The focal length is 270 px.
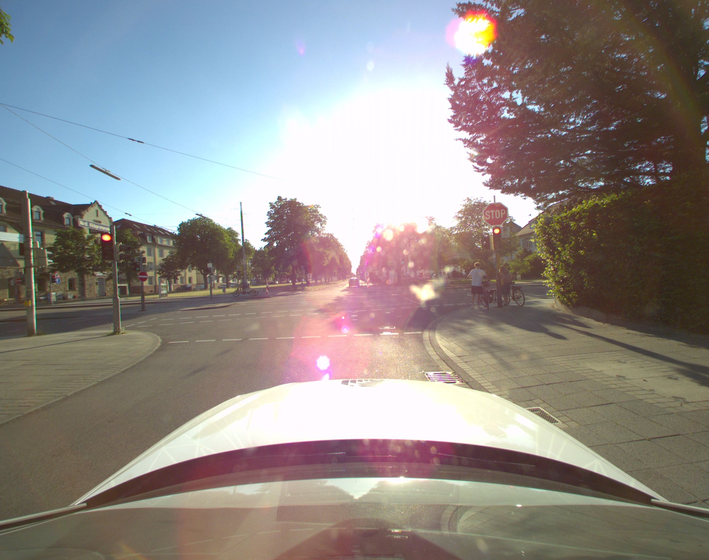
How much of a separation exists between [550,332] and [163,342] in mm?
9391

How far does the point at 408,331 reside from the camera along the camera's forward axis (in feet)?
23.9

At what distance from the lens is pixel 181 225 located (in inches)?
2163

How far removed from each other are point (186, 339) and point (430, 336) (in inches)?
258

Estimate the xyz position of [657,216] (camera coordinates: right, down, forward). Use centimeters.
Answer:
(554, -114, 492)

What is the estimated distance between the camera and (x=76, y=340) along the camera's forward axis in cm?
728

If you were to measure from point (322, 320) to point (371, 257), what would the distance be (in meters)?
37.1

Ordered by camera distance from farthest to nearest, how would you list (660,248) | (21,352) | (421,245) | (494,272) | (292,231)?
(494,272) → (292,231) → (421,245) → (21,352) → (660,248)

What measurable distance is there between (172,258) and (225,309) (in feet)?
180

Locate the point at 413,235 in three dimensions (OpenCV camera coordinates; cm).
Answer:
(681, -535, 3325)

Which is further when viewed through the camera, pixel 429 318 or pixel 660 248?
pixel 429 318

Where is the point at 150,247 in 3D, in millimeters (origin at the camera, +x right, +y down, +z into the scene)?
(-48171, -6992, 61061)

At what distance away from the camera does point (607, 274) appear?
6242mm

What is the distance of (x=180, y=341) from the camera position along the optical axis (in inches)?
273

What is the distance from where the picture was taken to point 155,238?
6279cm

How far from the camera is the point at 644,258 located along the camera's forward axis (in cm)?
527

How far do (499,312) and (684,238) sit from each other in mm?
4902

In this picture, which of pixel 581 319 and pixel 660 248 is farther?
pixel 581 319

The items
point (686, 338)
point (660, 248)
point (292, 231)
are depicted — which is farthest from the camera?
point (292, 231)

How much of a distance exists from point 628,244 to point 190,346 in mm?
9975

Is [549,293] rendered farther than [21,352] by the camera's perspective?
Yes

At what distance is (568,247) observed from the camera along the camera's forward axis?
23.3ft

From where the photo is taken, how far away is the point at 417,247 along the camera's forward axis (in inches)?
1259
